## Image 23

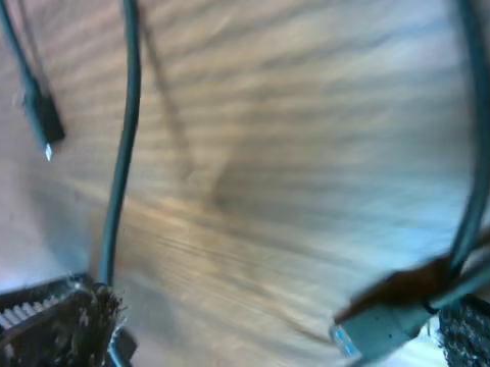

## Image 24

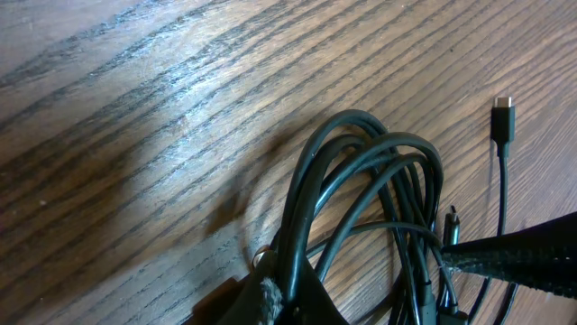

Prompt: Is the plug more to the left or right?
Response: right

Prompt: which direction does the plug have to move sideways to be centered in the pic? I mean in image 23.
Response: right

